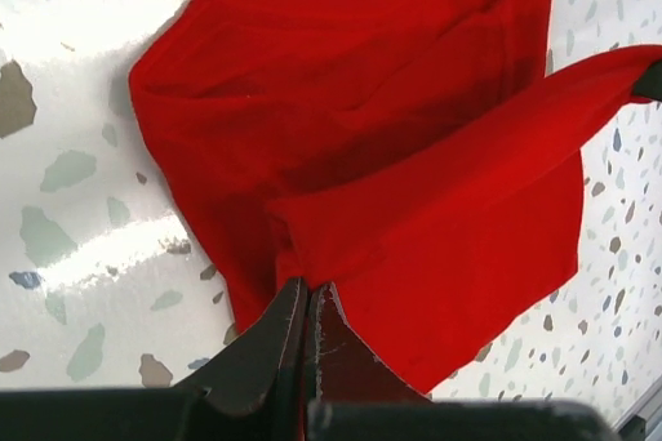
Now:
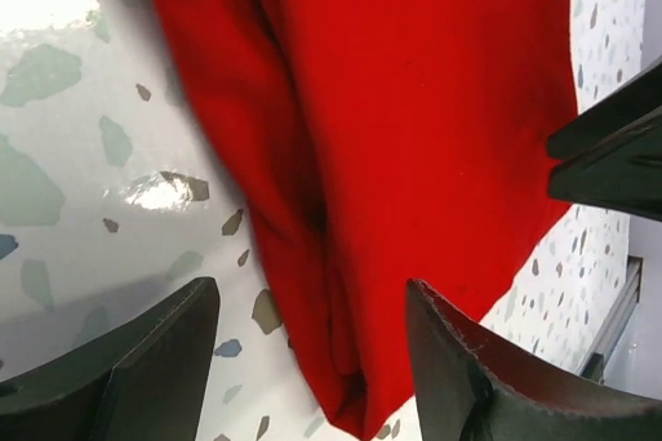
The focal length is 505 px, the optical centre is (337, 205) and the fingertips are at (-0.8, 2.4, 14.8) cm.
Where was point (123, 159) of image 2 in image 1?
[123, 224]
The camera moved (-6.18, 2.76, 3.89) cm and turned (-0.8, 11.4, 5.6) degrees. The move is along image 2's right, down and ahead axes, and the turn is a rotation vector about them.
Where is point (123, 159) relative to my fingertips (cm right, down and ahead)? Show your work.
In image 1: (123, 224)
Lens distortion: small
Without the rotation = (123, 224) rotated by (0.8, -11.4, -5.6) degrees = (-5, 247)
Disparity in x = -5 - 123 = -128 px
Pixels from centre = -5 - 337 = -342 px
Depth = (focal length * move right - pixels from centre * move ahead) / disparity = (505 * (-6.18) - (-342) * 3.89) / (-128) = (-3120.9 - (-1330.38)) / (-128) = -1790.52 / (-128) = 14.0 cm
Right of the camera = (x - centre x) * depth / focal length = (123 - 337) * 14.0 / 505 = -5.9 cm
Down from the camera = (y - centre y) * depth / focal length = (159 - 205) * 14.0 / 505 = -1.3 cm
Offset = (right, down, depth) - fingertips = (-5.9, -1.3, 14.0) - (-0.8, 2.4, 14.8) = (-5.1, -3.7, -0.8) cm
If I closed now, would that point be between the fingertips? no
